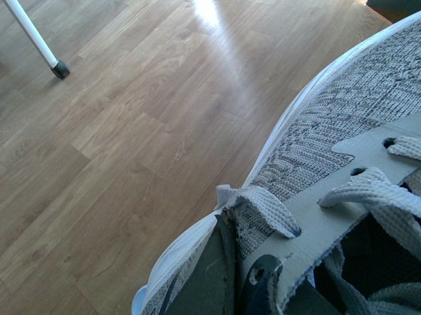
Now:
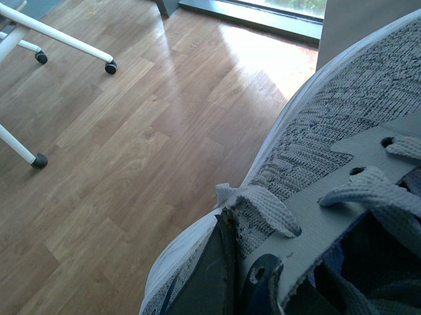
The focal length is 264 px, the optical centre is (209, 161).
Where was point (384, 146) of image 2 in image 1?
on the gripper
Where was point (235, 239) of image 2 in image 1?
on the gripper
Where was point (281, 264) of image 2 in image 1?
on the gripper
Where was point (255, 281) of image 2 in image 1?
on the gripper
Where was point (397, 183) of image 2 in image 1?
on the gripper
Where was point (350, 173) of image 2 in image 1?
on the gripper
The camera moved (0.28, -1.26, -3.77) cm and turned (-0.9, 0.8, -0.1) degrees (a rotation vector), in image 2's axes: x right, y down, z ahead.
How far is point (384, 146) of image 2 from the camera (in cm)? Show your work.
Match in image 1: it moves with the camera, so can't triangulate
Depth by eye: about 8.1 cm
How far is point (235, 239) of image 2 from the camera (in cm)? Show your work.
Match in image 1: it moves with the camera, so can't triangulate
Depth by eye: about 7.9 cm
